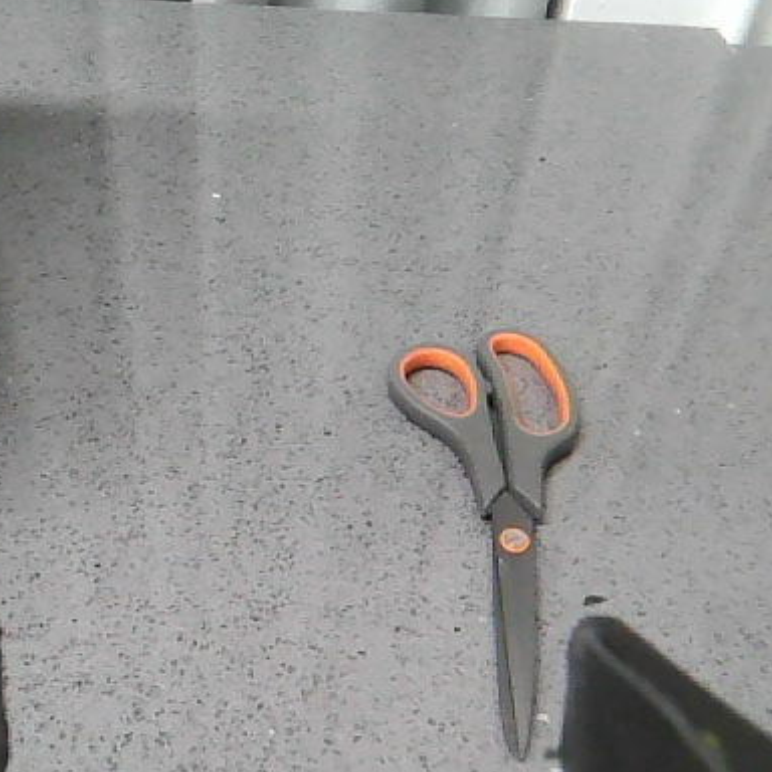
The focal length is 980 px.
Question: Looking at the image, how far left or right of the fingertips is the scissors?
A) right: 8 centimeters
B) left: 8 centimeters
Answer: A

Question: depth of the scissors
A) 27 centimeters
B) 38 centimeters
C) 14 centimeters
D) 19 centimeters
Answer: B

